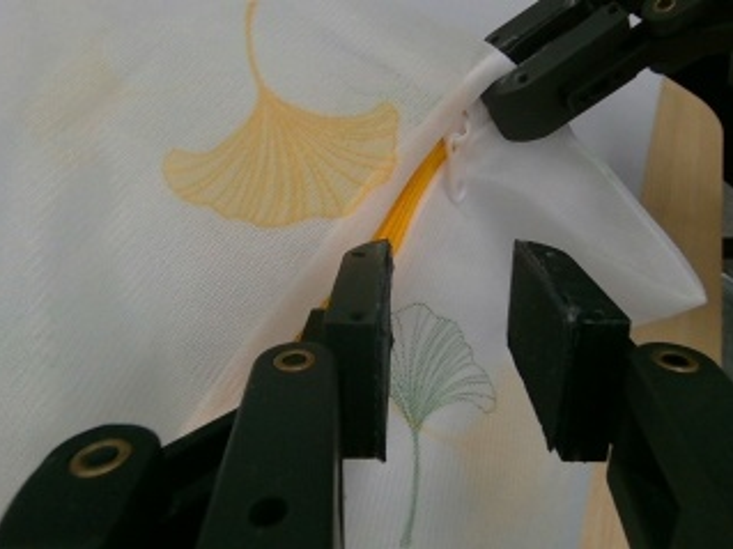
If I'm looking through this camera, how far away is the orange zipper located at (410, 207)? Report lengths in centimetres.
17.9 centimetres
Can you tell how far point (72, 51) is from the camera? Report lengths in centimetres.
18.0 centimetres
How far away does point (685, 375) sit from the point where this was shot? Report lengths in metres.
0.065 metres
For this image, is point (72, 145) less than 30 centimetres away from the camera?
yes
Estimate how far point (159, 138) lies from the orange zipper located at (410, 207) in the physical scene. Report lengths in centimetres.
8.8 centimetres
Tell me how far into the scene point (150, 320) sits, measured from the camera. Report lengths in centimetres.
14.5 centimetres
